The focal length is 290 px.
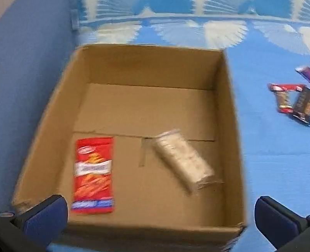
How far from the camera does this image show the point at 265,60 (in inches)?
26.90

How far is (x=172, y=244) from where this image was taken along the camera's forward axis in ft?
1.111

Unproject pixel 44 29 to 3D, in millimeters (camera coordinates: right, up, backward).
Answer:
(-243, 211, -573)

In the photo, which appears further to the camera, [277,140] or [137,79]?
[137,79]

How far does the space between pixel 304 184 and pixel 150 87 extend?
357 millimetres

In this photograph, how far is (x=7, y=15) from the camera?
0.587m

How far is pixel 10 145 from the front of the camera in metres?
0.386

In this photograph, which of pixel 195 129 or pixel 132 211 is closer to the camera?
pixel 132 211

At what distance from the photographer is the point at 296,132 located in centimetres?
53.2

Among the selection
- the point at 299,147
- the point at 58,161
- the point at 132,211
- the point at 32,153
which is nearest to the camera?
the point at 32,153

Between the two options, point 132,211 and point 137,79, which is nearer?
point 132,211

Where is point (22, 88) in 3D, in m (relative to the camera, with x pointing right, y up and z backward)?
(-0.226, 0.063, -0.450)

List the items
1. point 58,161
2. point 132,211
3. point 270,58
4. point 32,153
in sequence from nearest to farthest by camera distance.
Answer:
point 32,153, point 132,211, point 58,161, point 270,58

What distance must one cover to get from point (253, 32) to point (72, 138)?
56.6cm

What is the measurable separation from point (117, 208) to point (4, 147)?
7.53 inches

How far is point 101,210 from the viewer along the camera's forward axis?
1.346 ft

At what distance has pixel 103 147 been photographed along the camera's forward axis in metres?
0.484

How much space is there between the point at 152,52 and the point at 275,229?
0.461m

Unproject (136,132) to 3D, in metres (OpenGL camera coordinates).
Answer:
(-0.033, -0.012, -0.516)

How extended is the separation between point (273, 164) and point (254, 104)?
149 millimetres

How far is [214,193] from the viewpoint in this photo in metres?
0.426

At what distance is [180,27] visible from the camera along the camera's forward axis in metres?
0.767

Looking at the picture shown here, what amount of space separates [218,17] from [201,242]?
64.4cm
